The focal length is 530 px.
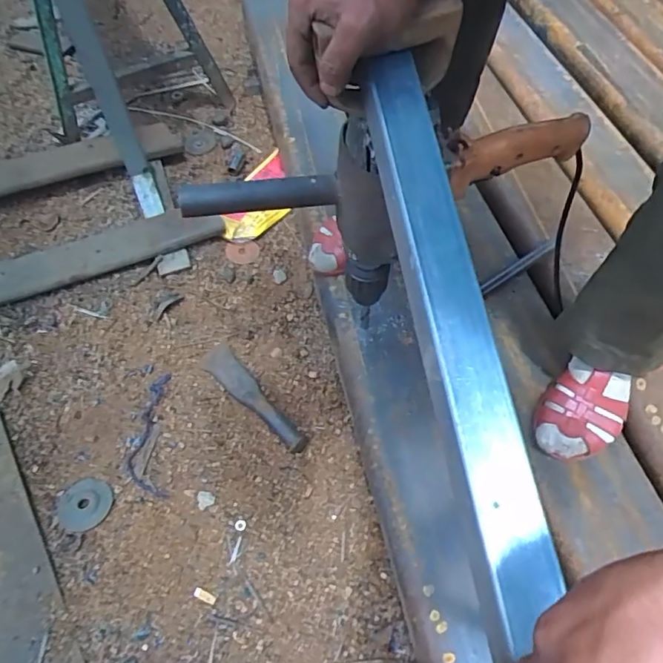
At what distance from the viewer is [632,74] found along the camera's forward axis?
42.77 inches

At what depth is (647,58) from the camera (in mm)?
1111

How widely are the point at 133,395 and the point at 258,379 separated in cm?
19.7

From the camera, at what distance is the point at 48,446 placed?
796 millimetres

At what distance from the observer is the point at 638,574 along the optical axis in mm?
182

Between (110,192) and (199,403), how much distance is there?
0.522m

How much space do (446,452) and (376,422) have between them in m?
0.099

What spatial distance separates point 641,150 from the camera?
99.3 cm

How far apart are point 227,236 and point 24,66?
0.783 m

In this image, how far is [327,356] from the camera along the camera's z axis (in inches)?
34.21

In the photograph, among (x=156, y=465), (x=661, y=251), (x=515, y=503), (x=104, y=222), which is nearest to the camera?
(x=515, y=503)

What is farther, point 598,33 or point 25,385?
point 598,33

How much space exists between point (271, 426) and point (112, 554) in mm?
270

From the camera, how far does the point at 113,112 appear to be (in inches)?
32.83

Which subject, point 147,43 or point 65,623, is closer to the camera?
point 65,623

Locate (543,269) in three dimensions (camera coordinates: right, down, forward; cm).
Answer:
(33.2, -9.7, 82.8)

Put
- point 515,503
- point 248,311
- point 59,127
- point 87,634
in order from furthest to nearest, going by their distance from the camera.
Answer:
point 59,127, point 248,311, point 87,634, point 515,503

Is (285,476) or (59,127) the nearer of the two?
(285,476)

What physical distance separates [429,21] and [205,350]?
62.2 cm

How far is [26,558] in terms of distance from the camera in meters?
0.694

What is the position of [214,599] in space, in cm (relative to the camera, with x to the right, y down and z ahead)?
(-14.9, 34.3, 67.6)

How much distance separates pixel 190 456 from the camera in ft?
2.581

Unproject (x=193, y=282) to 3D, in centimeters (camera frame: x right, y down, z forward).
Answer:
(-24.6, -8.7, 94.6)
